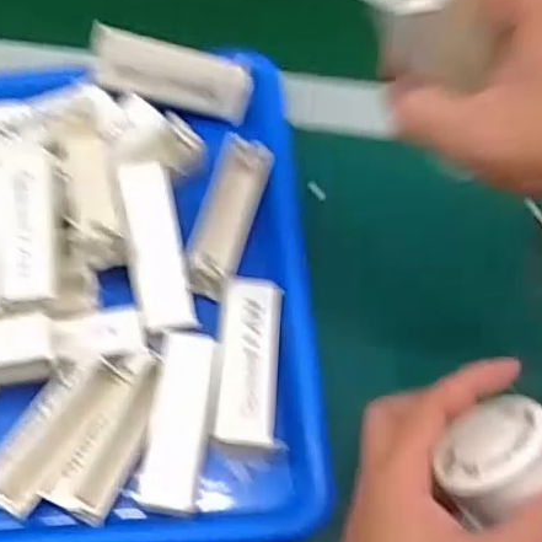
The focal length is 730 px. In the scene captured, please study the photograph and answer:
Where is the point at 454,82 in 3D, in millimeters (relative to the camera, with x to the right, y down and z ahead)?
(71, -72, 320)

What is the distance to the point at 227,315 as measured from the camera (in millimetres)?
441

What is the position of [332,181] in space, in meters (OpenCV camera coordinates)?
(0.039, -0.057, 0.516)

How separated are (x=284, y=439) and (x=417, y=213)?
0.175 m

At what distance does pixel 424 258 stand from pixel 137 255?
18.3cm

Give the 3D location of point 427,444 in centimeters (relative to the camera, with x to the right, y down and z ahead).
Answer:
(7.1, 8.2, 33.9)

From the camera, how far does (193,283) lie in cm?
45.5

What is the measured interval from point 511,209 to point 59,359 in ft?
0.941

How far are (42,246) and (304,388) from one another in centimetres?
17.5

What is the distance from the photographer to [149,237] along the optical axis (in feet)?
1.462

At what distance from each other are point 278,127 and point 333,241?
0.084m

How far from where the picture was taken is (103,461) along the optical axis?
39.4 cm

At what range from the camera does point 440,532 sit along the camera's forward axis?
31.6cm

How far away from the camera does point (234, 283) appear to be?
17.54 inches

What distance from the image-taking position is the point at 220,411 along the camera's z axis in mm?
414

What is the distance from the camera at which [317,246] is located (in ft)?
1.682

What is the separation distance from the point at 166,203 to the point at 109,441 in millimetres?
149

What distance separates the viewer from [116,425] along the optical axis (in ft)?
1.314
